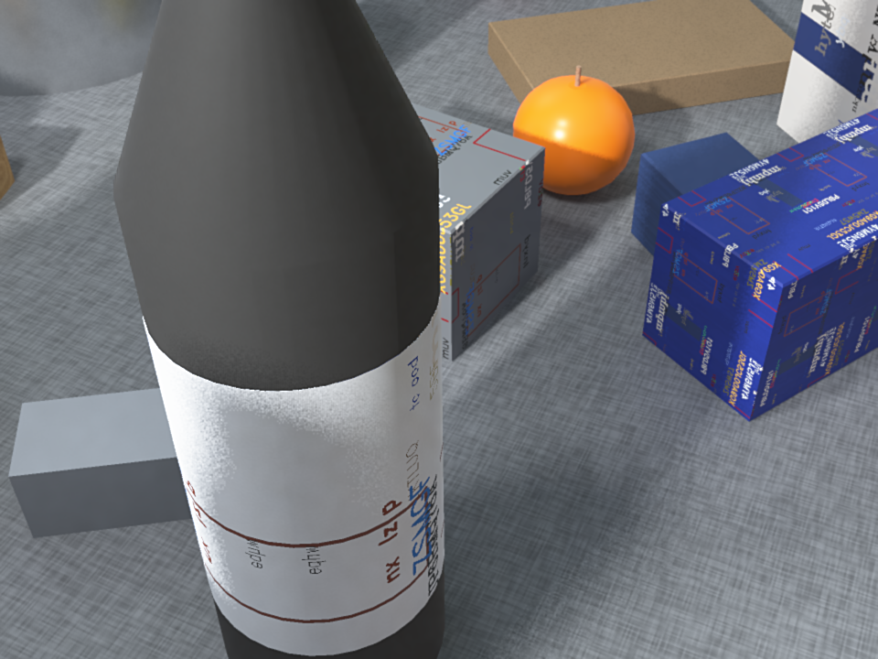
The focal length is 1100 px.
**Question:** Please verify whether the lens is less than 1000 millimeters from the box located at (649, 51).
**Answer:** yes

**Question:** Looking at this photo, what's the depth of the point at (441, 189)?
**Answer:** 457 millimeters from the camera.

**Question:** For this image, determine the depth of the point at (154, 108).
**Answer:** Roughly 231 millimeters.

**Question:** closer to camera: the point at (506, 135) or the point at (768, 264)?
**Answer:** the point at (768, 264)

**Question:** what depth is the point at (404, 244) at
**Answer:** Approximately 246 millimeters.

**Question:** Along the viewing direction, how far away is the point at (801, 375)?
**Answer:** It's roughly 456 millimeters from the lens.

